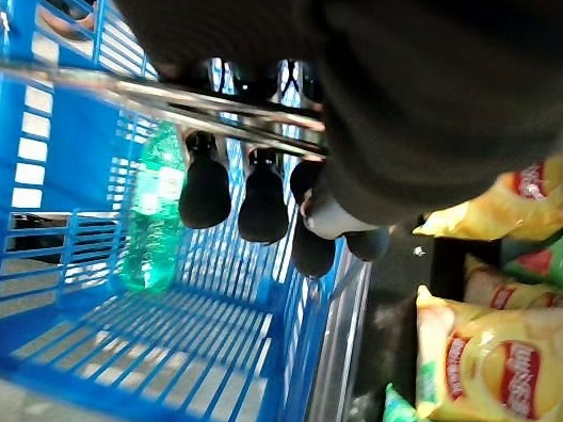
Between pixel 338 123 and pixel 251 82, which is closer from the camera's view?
pixel 338 123

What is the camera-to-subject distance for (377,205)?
0.08 meters

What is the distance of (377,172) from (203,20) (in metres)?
0.04

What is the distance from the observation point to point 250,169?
5.68 inches

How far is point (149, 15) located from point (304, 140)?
58mm

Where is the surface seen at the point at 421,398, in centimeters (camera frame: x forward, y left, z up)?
(39.0, -16.9, -22.6)

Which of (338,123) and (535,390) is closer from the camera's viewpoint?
(338,123)

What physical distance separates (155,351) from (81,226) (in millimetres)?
147

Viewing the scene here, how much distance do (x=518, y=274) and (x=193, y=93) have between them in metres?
0.49

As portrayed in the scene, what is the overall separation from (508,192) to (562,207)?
6.0cm

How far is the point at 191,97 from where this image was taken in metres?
0.10

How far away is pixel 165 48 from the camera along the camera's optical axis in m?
0.08

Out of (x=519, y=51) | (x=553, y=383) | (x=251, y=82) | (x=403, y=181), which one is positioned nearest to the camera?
(x=519, y=51)

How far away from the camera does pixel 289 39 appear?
2.70 inches

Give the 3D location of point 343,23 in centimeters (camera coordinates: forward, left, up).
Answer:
(5.4, -0.9, 2.8)

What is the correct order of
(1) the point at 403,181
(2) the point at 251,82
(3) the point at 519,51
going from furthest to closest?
(2) the point at 251,82, (1) the point at 403,181, (3) the point at 519,51

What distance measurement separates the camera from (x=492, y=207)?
0.43 m

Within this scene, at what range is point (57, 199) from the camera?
299 mm

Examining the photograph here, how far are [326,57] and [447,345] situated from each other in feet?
1.44

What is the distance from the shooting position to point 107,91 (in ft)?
0.37

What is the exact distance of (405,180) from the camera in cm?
6.5

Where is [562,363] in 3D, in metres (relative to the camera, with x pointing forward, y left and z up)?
(0.328, -0.278, -0.152)

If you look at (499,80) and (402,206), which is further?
(402,206)
